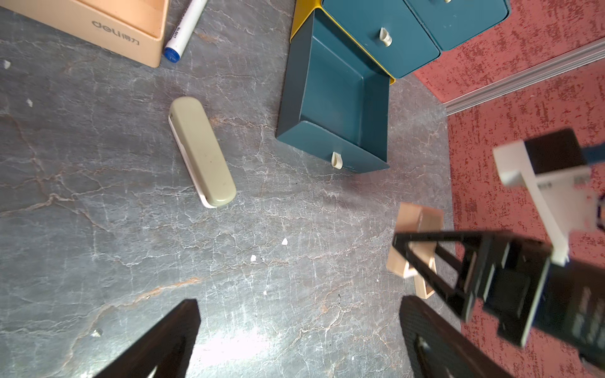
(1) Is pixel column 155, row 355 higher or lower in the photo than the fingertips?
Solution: Lower
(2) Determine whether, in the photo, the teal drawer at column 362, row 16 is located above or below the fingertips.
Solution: Above
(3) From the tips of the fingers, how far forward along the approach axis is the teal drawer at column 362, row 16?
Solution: 28.8 cm
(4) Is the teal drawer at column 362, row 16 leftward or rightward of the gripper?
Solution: Right
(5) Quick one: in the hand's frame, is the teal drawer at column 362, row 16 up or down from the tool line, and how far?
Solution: Up: 15.1 cm
